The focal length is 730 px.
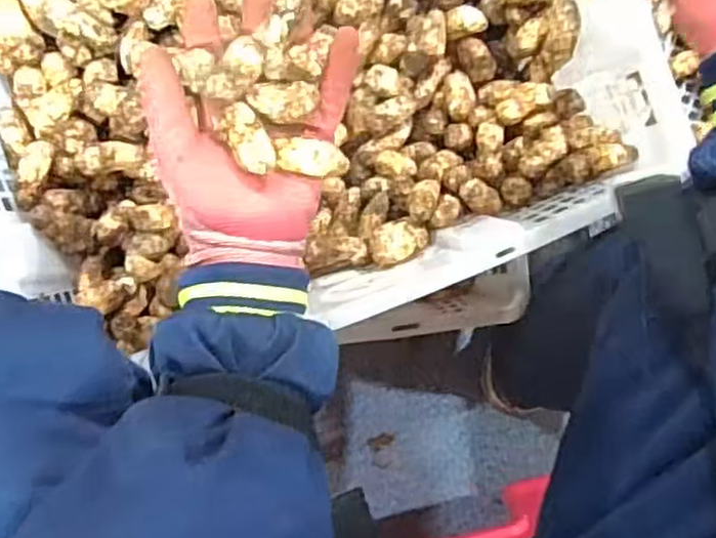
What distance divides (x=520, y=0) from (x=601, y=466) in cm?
34.3

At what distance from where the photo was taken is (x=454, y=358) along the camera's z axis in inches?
32.83

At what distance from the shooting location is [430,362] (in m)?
0.830

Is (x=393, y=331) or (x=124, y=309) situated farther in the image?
(x=393, y=331)

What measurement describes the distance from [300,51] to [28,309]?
204mm

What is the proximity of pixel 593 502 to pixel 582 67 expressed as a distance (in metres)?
0.321

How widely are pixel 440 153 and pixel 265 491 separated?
0.362m

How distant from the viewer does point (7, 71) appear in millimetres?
525

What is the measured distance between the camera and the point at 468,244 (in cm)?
53.8

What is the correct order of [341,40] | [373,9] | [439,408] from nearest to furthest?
[341,40] < [373,9] < [439,408]

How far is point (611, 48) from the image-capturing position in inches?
21.42

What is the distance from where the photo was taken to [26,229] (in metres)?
0.493

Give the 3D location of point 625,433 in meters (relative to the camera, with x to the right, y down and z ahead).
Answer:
(0.158, 0.097, 0.448)

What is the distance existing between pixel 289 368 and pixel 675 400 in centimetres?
22.0

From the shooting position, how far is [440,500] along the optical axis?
32.72 inches

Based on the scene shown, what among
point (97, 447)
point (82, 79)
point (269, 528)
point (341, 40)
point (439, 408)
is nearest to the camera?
point (269, 528)

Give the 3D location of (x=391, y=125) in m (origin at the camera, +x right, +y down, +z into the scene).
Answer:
(0.027, -0.118, 0.596)

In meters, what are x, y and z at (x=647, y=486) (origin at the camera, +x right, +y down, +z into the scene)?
(0.163, 0.122, 0.429)

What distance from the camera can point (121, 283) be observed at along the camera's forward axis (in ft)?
1.730

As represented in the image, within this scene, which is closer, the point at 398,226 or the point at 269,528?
the point at 269,528

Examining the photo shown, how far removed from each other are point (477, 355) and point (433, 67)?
36.6 centimetres

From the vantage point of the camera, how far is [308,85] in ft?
1.320

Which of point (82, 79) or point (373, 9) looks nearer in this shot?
point (82, 79)
